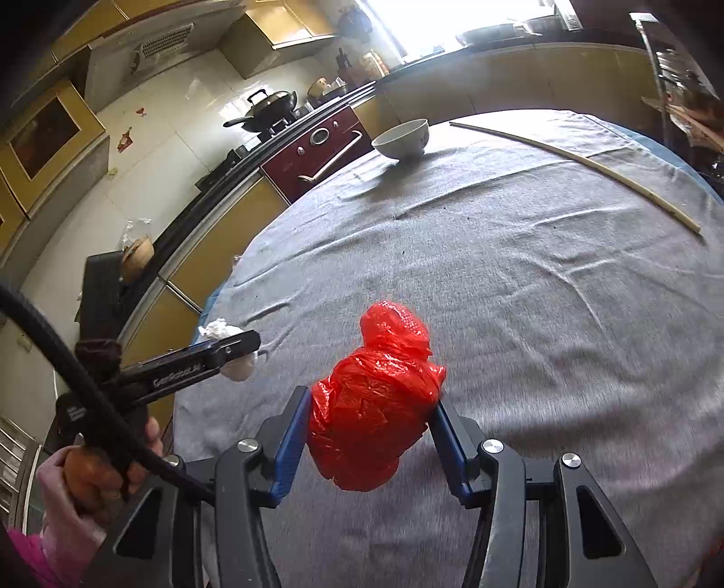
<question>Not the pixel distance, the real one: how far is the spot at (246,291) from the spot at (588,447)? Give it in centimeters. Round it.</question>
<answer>The estimated distance from the spot at (588,447) to the spot at (246,291) is 50 cm.</answer>
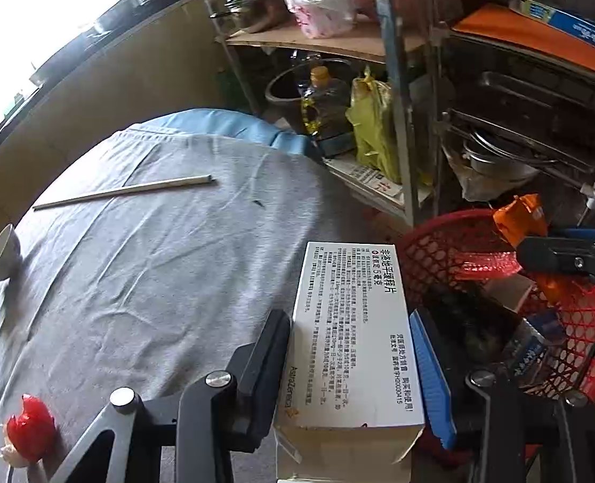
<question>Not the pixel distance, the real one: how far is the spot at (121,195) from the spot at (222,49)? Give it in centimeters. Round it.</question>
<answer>The estimated distance from the spot at (222,49) to the spot at (121,195) is 128 cm.</answer>
